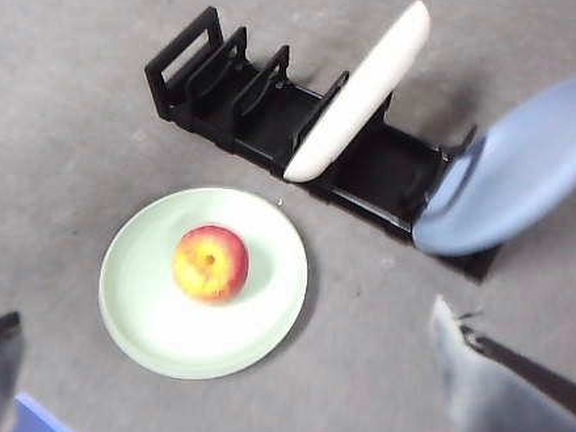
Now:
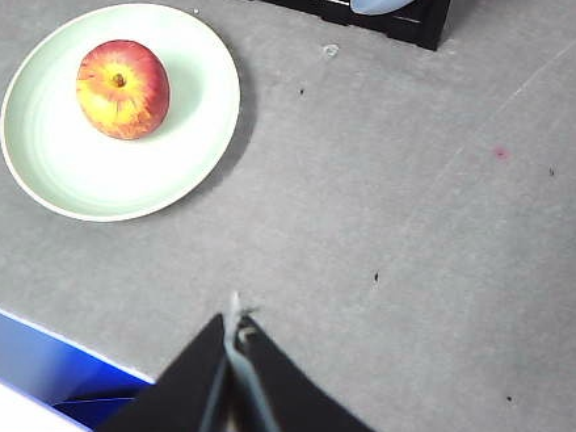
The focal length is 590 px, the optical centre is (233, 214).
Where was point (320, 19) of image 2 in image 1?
[384, 235]
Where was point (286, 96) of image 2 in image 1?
[345, 294]
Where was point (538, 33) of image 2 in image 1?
[571, 289]
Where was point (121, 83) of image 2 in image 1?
[211, 262]
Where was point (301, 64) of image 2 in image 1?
[361, 269]
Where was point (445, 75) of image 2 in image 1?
[486, 309]
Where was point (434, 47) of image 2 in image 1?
[479, 282]
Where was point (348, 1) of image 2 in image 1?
[411, 229]
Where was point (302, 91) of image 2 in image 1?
[359, 292]
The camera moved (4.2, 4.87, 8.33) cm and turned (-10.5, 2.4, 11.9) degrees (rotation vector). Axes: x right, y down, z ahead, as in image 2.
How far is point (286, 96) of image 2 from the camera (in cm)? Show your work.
In image 1: (345, 294)
Lens distortion: small
With the camera's turn undone = (345, 294) rotated by (10.5, -2.4, -11.9) degrees = (322, 164)
Parallax in y = 164 - 96 = 68 px
Pixels from centre = 164 - 214 = -50 px
Depth = (focal length * move down - pixels from centre * move ahead) / parallax = (590 * 4.87 - (-50) * 8.33) / 68 = (2873.3 - (-416.5)) / 68 = 3289.8 / 68 = 48.4 cm
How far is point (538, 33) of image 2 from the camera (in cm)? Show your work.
In image 1: (571, 289)
Lens distortion: small
With the camera's turn undone = (571, 289) rotated by (10.5, -2.4, -11.9) degrees = (537, 113)
Parallax in y = 113 - 33 = 80 px
Pixels from centre = 113 - 214 = -101 px
Depth = (focal length * move down - pixels from centre * move ahead) / parallax = (590 * 4.87 - (-101) * 8.33) / 80 = (2873.3 - (-841.33)) / 80 = 3714.63 / 80 = 46.4 cm
